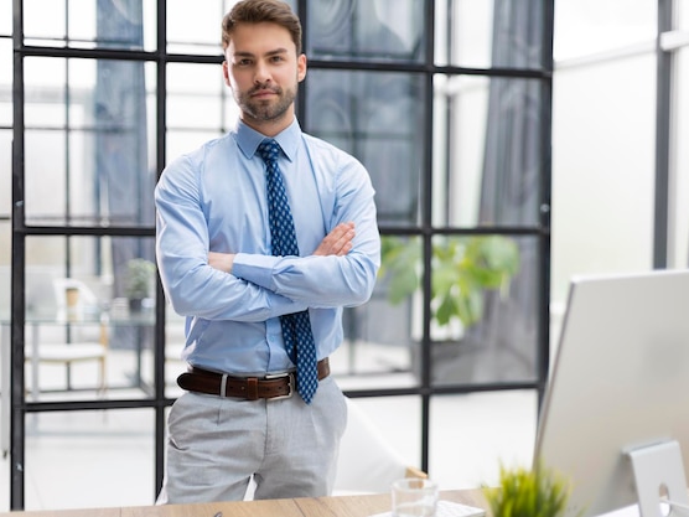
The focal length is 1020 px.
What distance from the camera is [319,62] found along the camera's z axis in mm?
3089

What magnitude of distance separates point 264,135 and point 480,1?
105cm

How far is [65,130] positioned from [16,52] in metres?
0.25

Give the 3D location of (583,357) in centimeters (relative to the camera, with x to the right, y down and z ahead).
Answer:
(33, 14, 142)

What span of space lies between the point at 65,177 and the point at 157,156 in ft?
0.89

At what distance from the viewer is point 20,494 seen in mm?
2975

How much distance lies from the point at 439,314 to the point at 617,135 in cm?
373

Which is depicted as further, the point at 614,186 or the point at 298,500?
the point at 614,186

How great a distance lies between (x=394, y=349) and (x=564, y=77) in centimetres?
425

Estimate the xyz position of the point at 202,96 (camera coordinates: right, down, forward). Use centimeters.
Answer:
(-42, -48, 301)

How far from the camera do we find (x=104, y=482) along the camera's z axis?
305 cm

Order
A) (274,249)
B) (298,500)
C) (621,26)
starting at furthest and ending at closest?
(621,26), (274,249), (298,500)

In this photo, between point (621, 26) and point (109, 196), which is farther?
point (621, 26)

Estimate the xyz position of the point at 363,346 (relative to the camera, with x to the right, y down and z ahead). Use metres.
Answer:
(0.06, 0.28, 3.19)

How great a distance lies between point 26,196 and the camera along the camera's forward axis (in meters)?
2.92

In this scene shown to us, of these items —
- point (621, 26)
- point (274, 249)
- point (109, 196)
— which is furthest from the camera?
point (621, 26)

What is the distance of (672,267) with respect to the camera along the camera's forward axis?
5668 millimetres

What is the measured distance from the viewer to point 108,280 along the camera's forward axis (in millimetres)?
3077

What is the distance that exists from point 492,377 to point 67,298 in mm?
1379

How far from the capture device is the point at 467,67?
3214 millimetres

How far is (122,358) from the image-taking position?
305 cm

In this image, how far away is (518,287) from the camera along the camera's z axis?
334cm
